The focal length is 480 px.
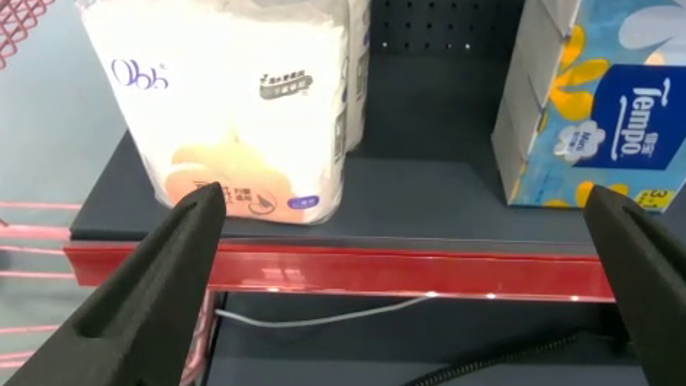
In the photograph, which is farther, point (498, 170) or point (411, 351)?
point (411, 351)

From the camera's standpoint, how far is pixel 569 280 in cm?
37.2

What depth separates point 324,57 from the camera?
0.297m

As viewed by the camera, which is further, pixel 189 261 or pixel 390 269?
pixel 390 269

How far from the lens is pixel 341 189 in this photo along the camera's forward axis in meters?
0.394

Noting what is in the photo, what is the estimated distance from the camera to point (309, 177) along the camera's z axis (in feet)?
1.161

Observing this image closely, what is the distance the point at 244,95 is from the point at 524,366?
625mm

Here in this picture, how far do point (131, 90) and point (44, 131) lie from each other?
3.880 feet

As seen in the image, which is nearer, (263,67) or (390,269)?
(263,67)

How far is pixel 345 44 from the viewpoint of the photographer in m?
0.309

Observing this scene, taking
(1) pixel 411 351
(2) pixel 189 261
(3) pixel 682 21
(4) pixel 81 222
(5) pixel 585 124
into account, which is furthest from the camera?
(1) pixel 411 351

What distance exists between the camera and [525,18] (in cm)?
36.9

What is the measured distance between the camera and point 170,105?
32.5 cm

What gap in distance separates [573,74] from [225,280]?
295mm

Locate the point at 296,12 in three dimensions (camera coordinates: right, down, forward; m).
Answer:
(-0.028, -0.109, 0.298)

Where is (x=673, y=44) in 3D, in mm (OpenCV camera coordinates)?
(204, -92, 288)

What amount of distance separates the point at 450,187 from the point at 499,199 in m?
0.043

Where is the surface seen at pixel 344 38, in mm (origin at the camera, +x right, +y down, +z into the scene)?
(1, -96, 305)

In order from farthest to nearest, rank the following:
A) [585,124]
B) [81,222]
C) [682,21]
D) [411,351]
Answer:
1. [411,351]
2. [81,222]
3. [585,124]
4. [682,21]

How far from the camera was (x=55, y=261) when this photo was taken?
1.013 metres

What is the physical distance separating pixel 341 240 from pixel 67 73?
1.428 metres

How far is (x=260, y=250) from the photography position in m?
0.379

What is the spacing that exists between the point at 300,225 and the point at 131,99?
0.150 metres
